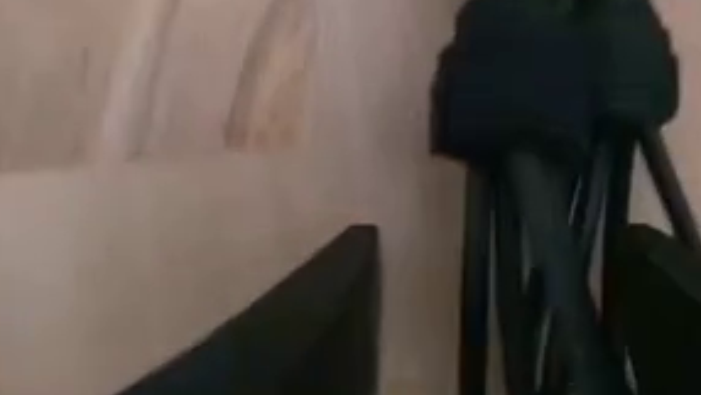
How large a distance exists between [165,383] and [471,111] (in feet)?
0.149

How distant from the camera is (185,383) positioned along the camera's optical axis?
0.068 metres

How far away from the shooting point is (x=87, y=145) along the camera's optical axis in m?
0.110

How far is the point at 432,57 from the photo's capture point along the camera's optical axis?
0.117m

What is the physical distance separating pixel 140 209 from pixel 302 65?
0.030 m

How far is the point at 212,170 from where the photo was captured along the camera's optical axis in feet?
0.368

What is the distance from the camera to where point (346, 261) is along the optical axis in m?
0.095

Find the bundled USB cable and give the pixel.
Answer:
(538, 47)

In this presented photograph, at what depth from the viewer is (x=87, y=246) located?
0.110 m

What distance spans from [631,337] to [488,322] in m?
0.021

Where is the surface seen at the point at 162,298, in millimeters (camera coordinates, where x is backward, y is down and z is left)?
(-111, 13, 25)

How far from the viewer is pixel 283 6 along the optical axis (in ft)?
0.374

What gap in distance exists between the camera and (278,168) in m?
0.114

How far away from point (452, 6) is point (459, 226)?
0.109 ft

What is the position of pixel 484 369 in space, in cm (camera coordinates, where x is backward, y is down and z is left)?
(-10.5, 2.2, -1.8)
